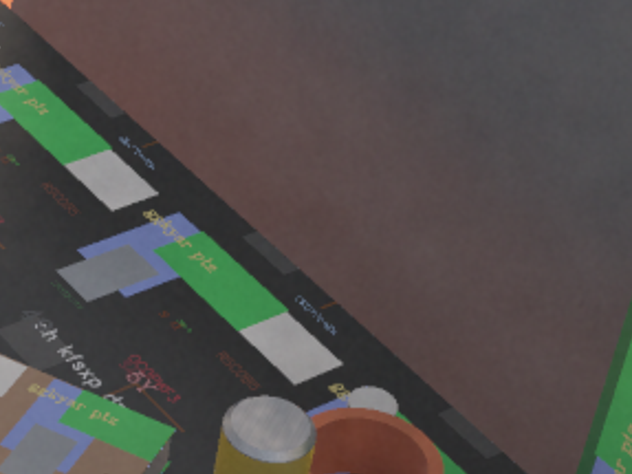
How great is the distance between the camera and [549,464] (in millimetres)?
1664

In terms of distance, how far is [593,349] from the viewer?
159.0cm

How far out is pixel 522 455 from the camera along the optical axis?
1.684 metres

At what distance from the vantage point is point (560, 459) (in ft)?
5.422

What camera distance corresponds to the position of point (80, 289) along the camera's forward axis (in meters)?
1.560

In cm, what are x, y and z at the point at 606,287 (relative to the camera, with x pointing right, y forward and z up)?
(19.3, 156.1, -3.4)

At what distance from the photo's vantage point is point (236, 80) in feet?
5.970

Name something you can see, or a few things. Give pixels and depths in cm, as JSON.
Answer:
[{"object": "book", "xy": [14, 439], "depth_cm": 139.1}]

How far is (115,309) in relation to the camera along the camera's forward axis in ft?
5.083

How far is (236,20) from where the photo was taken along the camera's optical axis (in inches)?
70.68
